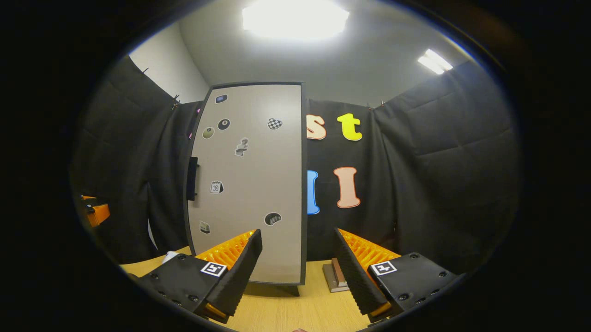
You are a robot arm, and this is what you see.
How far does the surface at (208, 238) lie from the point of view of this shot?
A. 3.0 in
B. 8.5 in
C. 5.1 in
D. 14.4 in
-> D
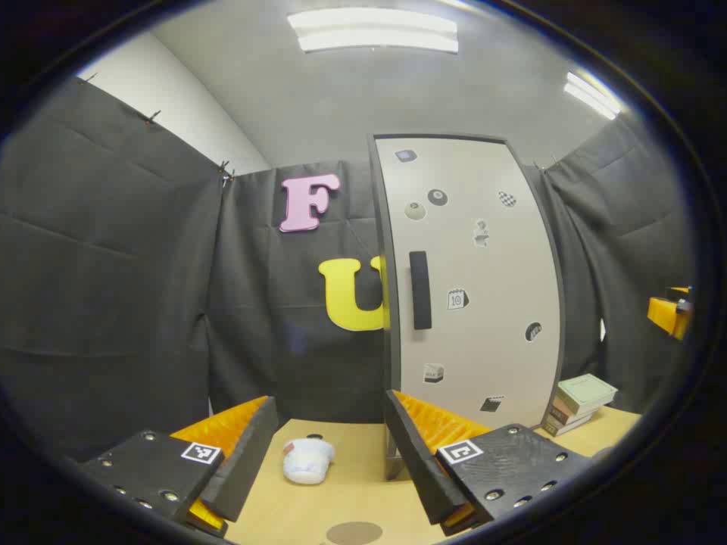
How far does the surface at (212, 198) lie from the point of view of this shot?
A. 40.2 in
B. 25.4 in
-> A
